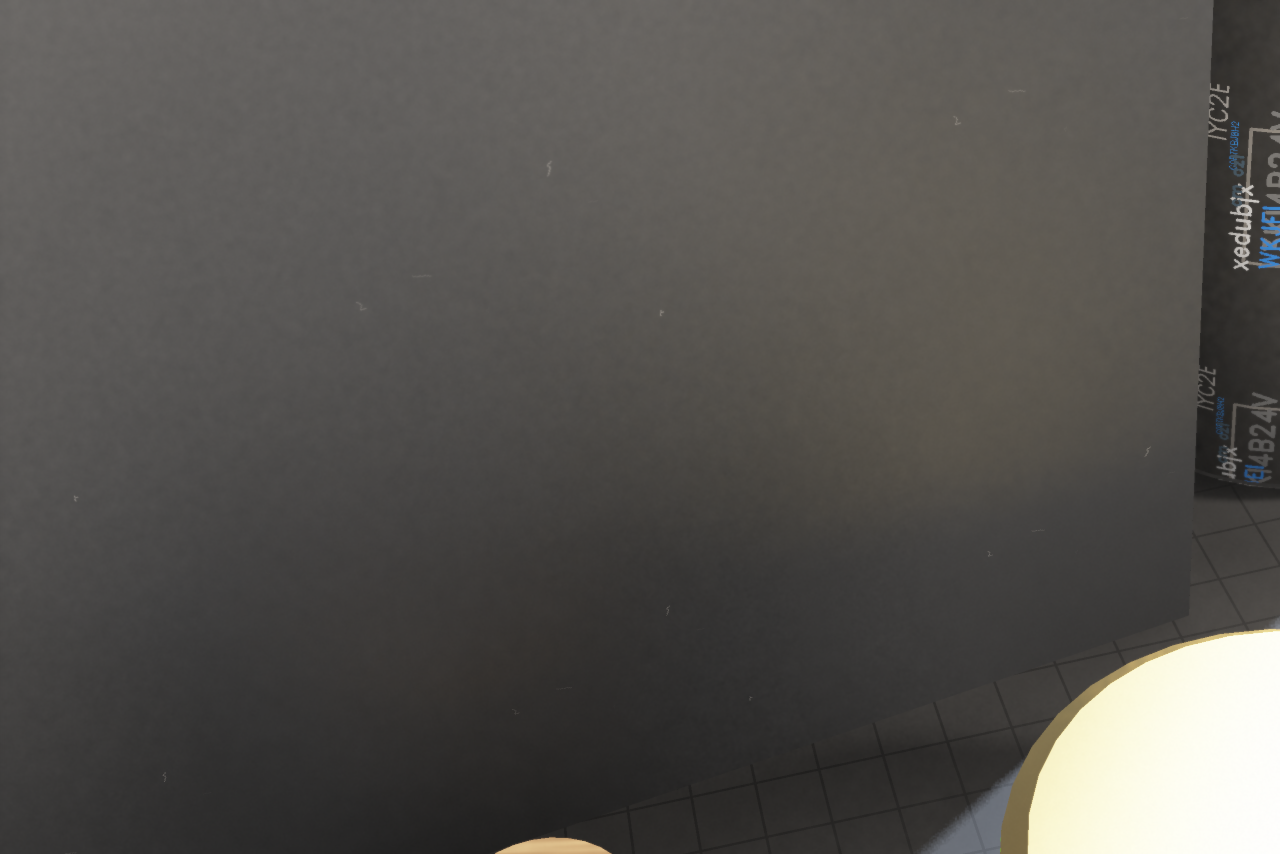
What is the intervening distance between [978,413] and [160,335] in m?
0.121

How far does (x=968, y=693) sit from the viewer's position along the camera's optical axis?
28.2 centimetres

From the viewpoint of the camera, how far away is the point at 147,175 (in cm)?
18.7

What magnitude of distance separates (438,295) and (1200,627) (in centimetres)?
15.8

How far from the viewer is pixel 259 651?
0.772 ft

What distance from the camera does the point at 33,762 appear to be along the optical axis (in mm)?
237

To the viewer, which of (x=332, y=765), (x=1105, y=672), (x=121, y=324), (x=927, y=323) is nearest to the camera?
(x=121, y=324)

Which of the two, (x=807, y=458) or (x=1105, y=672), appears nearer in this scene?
(x=807, y=458)

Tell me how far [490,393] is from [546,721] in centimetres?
6.8

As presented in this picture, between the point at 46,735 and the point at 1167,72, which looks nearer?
the point at 1167,72

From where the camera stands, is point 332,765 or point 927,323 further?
point 332,765

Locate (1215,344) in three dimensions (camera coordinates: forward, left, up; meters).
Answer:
(0.285, -0.104, 0.015)

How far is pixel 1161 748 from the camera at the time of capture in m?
0.225

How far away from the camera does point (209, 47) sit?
180 mm

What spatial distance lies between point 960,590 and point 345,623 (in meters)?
0.103

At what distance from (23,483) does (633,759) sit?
4.47 inches

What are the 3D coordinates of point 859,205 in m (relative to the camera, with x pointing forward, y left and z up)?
(0.215, -0.030, 0.030)

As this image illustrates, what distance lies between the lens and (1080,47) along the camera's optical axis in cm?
20.9

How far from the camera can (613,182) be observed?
20.3 cm

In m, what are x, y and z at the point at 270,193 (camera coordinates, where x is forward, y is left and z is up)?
(0.192, 0.045, 0.028)

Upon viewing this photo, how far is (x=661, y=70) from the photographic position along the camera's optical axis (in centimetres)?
19.6

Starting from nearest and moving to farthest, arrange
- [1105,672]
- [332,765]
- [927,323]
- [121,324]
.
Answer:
[121,324]
[927,323]
[332,765]
[1105,672]

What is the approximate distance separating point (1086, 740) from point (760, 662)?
0.189 feet
